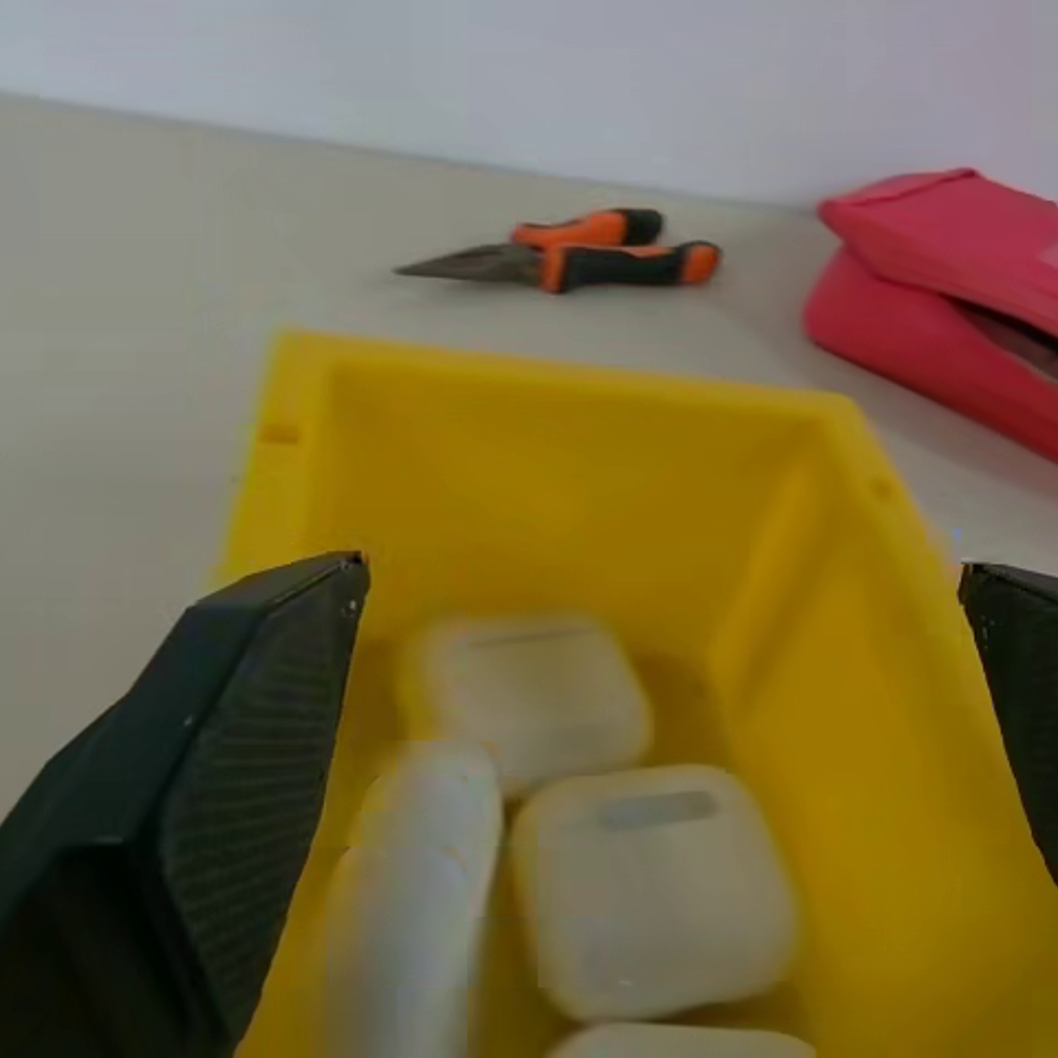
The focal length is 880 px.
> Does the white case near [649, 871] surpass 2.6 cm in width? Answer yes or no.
yes
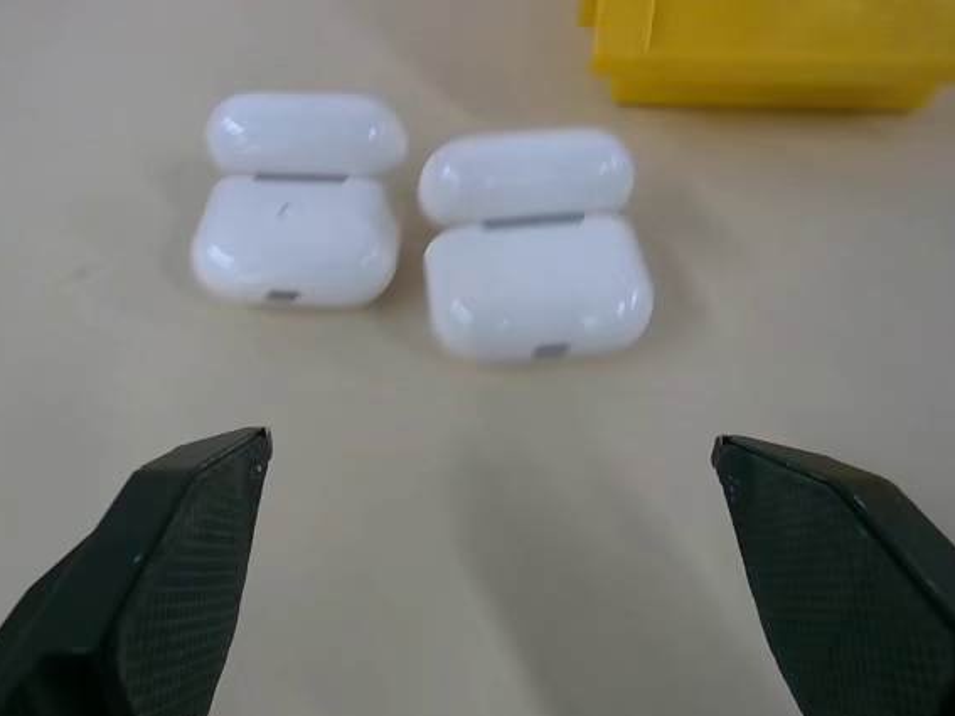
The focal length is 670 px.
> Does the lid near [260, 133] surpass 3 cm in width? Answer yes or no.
no
